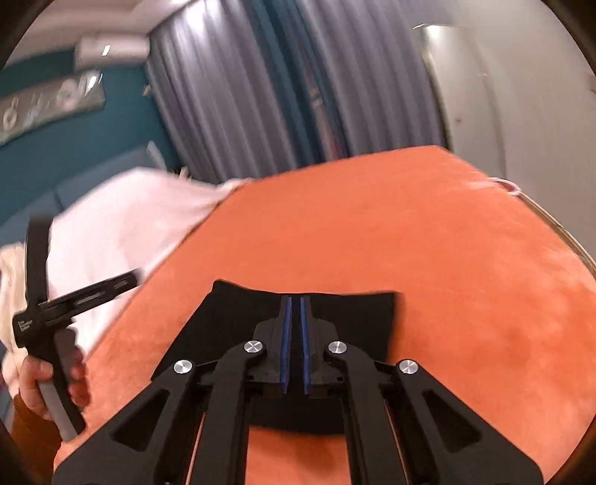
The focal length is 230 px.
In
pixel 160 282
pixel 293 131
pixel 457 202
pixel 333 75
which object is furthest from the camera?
pixel 293 131

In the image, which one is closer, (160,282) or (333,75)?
(160,282)

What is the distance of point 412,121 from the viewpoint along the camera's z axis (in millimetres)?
1363

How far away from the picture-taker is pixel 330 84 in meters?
1.36

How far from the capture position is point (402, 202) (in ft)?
1.83

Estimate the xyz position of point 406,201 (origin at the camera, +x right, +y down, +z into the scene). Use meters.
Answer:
(0.296, -0.113, 0.561)

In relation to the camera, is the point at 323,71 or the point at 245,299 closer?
the point at 245,299

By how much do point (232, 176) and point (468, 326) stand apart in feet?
6.66

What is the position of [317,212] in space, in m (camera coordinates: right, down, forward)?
(0.063, -0.090, 0.670)

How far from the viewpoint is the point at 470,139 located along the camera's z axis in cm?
160.3

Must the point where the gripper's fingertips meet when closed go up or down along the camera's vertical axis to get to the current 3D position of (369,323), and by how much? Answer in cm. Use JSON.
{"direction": "down", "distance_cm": 5.1}

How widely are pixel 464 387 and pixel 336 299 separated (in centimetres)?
19.5

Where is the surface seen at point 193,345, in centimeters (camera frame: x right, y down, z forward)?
(-14.1, 14.0, 27.1)

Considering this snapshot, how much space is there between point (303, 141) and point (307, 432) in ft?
5.77

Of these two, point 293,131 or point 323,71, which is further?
point 293,131

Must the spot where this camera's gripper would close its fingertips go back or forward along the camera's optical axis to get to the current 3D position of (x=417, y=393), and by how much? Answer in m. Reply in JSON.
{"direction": "back", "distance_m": 0.075}

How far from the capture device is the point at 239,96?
5.095ft

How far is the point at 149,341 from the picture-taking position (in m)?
0.38

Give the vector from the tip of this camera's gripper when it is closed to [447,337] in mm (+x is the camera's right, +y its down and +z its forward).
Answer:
(185, 78, 92)

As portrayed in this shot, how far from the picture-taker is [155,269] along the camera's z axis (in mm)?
677

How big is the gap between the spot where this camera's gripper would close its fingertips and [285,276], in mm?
320

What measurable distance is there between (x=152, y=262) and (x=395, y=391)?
81.0 cm

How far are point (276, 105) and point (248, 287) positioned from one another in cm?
157.8

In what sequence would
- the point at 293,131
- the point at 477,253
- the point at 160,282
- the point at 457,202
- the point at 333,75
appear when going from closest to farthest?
the point at 477,253 → the point at 457,202 → the point at 160,282 → the point at 333,75 → the point at 293,131

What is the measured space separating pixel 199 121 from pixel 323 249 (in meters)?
1.91

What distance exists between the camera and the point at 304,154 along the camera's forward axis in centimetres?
169.8

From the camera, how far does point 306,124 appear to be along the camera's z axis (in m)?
1.57
